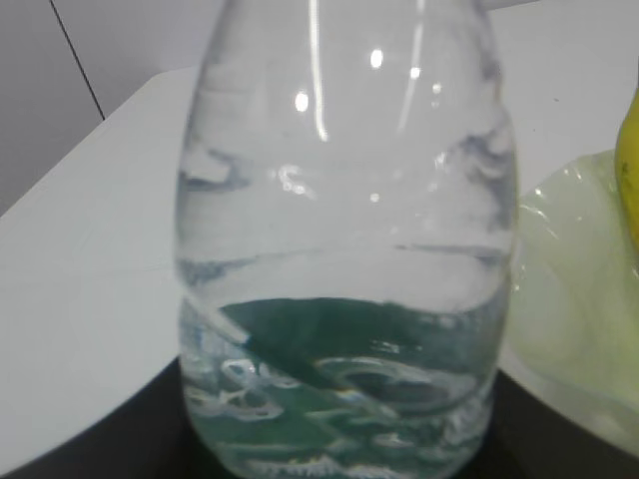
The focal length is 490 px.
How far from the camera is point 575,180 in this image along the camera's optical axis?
22.7 centimetres

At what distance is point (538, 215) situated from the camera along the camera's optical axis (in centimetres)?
21.4

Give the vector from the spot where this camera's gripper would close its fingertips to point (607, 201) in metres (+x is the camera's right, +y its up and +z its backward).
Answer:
(0.127, 0.042, -0.102)

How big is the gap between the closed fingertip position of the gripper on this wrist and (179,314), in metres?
0.184

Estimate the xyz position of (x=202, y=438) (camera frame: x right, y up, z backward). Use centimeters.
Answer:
(-2.1, -3.9, -8.9)

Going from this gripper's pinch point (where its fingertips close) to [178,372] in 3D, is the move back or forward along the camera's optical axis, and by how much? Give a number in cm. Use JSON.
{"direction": "back", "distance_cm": 2.9}

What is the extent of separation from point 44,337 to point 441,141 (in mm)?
319

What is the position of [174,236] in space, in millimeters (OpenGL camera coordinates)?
(-106, -9, -357)

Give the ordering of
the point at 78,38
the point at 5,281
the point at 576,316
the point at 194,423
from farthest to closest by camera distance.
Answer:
the point at 78,38, the point at 5,281, the point at 576,316, the point at 194,423

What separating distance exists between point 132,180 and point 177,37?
44.0 centimetres

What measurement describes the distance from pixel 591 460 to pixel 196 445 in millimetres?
61

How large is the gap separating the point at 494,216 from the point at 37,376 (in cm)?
28.0

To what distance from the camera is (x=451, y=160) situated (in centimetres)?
38.4

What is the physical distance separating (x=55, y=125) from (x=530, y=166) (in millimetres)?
844

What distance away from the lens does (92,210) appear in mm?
423

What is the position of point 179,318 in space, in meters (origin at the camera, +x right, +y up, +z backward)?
(-0.080, -0.054, -0.280)

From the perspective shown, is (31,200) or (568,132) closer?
(568,132)

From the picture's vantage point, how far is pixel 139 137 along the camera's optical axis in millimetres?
568

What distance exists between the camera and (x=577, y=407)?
0.598ft

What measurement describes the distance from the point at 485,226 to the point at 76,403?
0.808 ft

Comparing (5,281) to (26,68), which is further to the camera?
(26,68)

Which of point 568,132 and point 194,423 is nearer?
point 194,423

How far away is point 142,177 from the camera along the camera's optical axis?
0.465m

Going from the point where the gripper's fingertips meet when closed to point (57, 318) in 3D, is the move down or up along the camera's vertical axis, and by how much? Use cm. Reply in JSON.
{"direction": "down", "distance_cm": 2.6}

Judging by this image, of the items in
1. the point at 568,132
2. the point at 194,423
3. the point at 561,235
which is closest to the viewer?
the point at 194,423

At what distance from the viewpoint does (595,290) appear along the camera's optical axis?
21.0 centimetres

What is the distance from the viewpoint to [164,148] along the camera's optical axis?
1.711ft
